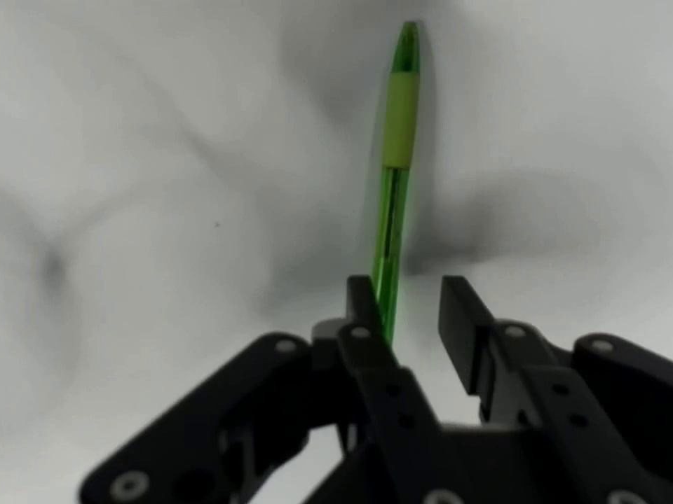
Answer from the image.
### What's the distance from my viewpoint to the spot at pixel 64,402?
Approx. 9.0 inches.

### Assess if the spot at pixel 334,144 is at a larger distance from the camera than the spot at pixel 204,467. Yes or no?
Yes.

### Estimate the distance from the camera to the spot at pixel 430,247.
Approx. 7.9 inches.

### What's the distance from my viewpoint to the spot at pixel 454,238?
Approx. 7.8 inches.

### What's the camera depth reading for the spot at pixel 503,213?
Approx. 7.7 inches.

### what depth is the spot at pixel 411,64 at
Approx. 6.9 inches.

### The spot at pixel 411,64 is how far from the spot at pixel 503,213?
Approx. 2.6 inches.

